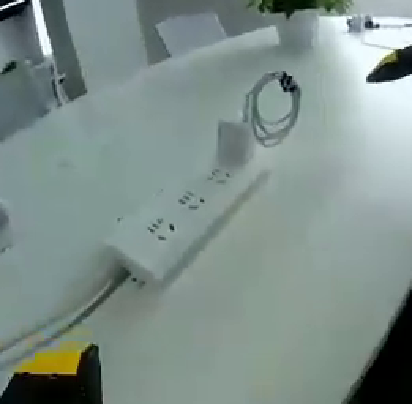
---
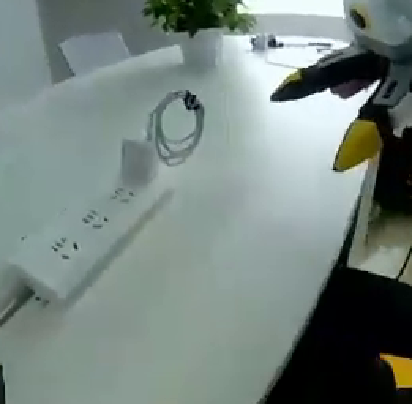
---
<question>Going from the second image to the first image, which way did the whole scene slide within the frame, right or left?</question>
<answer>Right</answer>
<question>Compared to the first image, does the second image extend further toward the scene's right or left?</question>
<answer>Right</answer>
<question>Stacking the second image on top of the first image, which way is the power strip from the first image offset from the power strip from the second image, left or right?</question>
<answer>Right</answer>
